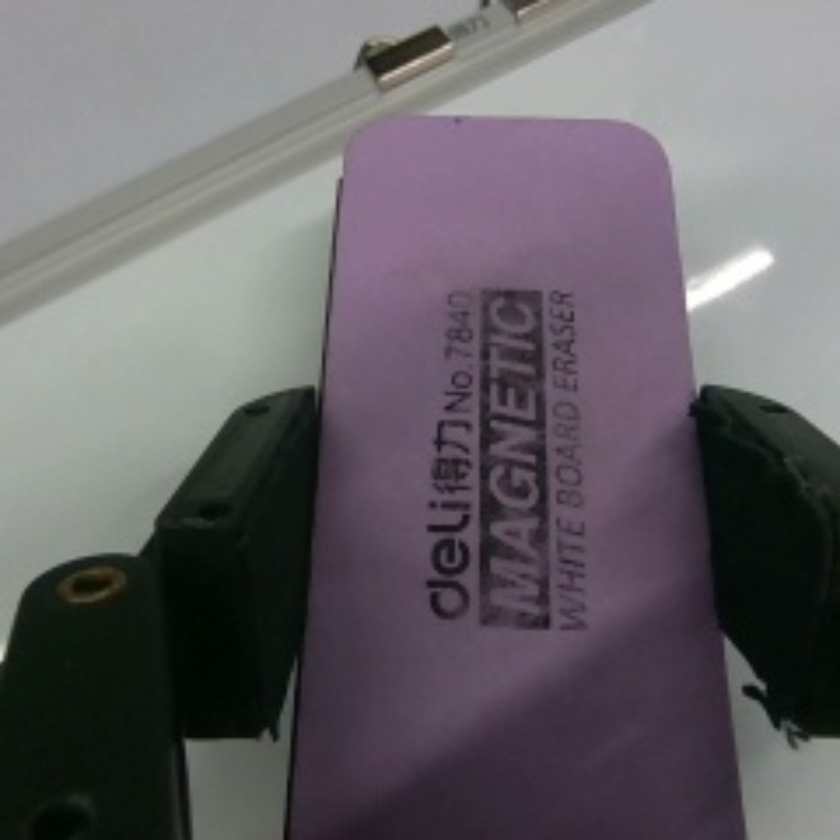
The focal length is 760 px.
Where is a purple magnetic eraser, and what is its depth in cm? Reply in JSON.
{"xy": [512, 680], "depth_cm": 8.0}
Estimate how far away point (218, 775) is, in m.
0.111
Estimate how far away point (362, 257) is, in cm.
9.8
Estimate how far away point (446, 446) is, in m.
0.089
